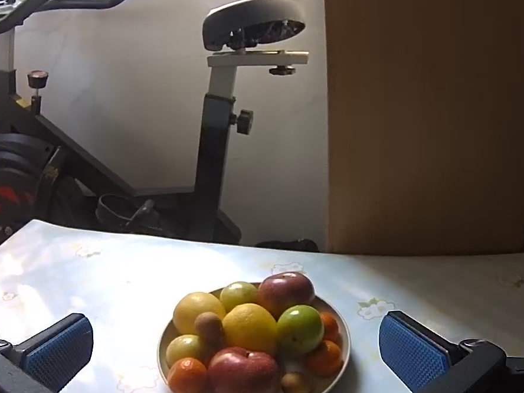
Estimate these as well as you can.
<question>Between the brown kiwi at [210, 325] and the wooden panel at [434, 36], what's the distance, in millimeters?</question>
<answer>Approximately 420 millimeters.</answer>
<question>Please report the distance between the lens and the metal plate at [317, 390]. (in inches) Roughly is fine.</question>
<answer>Approximately 16 inches.</answer>
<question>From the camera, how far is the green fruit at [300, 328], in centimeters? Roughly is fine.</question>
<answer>Approximately 41 centimeters.</answer>
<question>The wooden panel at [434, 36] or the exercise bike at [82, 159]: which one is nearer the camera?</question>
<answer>The wooden panel.</answer>
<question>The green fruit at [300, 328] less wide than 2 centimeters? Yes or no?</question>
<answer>No.</answer>
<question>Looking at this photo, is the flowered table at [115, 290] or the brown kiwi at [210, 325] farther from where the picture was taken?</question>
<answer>The flowered table.</answer>
